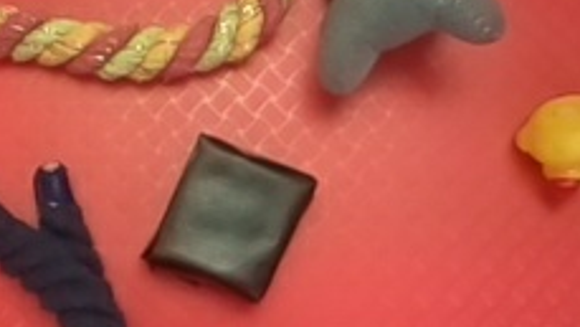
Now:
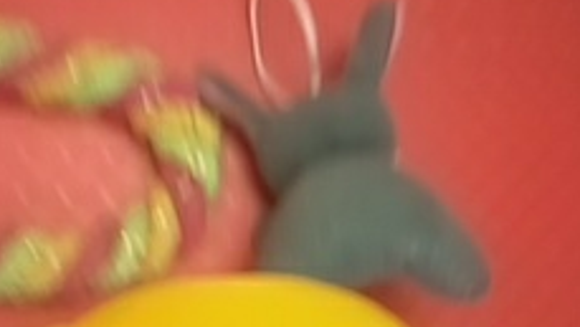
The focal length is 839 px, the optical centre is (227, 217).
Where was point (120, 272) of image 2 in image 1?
[217, 51]
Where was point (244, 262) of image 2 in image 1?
[314, 47]
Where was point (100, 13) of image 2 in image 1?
out of view
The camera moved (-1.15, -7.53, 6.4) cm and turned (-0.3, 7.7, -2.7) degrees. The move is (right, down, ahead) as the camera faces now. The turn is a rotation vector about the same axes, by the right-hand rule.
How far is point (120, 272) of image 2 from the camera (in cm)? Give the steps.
Match in image 1: (217, 51)
Lens distortion: small
Without the rotation = (217, 51) rotated by (0.3, -7.7, 2.7) degrees = (111, 42)
Disparity in y = 42 - 272 = -230 px
Pixels from centre = 42 - 217 = -175 px
Depth = (focal length * move down - pixels from centre * move ahead) / disparity = (839 * (-7.53) - (-175) * 6.4) / (-230) = (-6317.67 - (-1120)) / (-230) = -5197.67 / (-230) = 22.6 cm
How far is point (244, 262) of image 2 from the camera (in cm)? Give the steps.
Match in image 1: (314, 47)
Lens distortion: small
Without the rotation = (314, 47) rotated by (0.3, -7.7, 2.7) degrees = (209, 45)
Disparity in y = 45 - 262 = -217 px
Pixels from centre = 45 - 217 = -172 px
Depth = (focal length * move down - pixels from centre * move ahead) / disparity = (839 * (-7.53) - (-172) * 6.4) / (-217) = (-6317.67 - (-1100.8)) / (-217) = -5216.87 / (-217) = 24.0 cm
